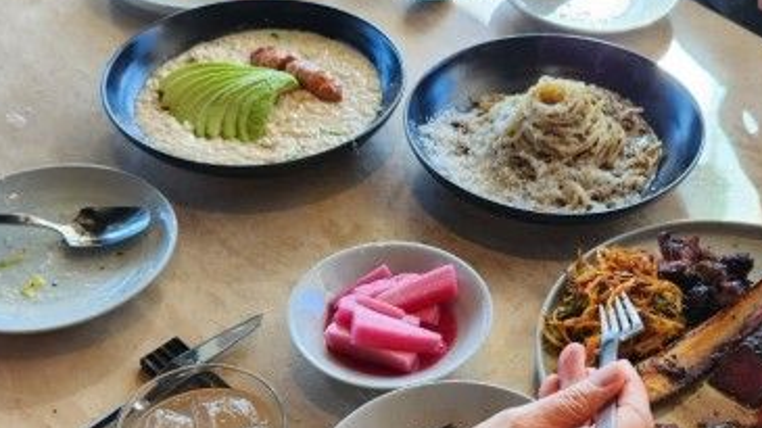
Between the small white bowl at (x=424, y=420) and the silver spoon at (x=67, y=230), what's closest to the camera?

small white bowl

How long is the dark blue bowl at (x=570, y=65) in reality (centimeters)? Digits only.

20.8

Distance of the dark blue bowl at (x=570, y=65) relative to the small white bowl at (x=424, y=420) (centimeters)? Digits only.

37.4

